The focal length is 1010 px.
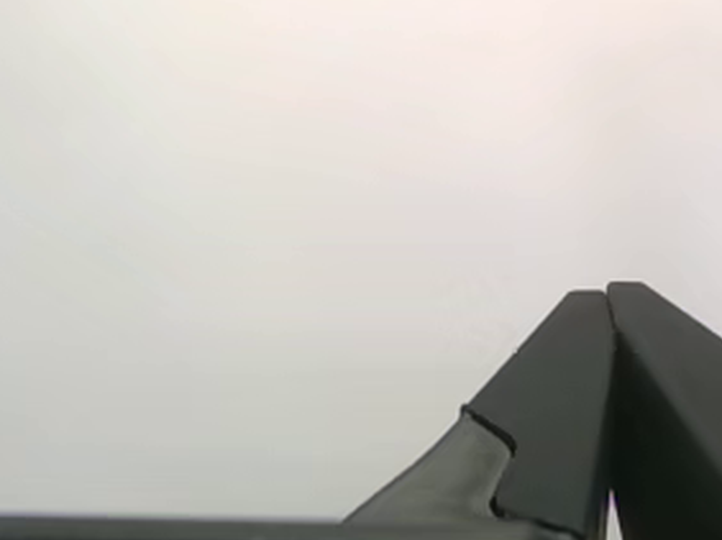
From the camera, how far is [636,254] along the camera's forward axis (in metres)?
0.921

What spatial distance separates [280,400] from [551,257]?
0.295 metres

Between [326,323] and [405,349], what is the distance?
7.9 cm

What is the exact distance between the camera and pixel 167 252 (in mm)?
965

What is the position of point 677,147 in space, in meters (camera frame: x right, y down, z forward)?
(0.285, -0.110, 0.878)

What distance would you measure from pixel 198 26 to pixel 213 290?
0.803 ft

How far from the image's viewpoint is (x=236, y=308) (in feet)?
3.208

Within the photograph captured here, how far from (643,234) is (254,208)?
35.8 cm

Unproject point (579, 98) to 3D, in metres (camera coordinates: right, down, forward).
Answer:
(0.194, -0.152, 0.871)

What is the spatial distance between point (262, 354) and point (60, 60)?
1.064 ft

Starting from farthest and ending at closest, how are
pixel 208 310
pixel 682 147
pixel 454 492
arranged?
pixel 208 310, pixel 682 147, pixel 454 492

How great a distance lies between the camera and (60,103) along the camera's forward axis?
930 millimetres

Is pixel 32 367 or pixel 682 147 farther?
pixel 32 367

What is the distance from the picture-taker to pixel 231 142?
0.922m

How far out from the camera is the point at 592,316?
95mm

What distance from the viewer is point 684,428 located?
73mm

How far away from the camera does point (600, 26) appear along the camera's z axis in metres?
0.846

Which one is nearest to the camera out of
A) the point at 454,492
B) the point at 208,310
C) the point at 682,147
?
the point at 454,492

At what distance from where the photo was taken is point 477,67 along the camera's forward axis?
87.2cm

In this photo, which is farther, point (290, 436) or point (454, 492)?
point (290, 436)

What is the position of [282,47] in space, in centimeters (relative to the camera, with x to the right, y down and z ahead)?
(-6.8, -19.5, 88.6)

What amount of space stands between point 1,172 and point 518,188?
468 mm

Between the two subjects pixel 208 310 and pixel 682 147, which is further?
pixel 208 310
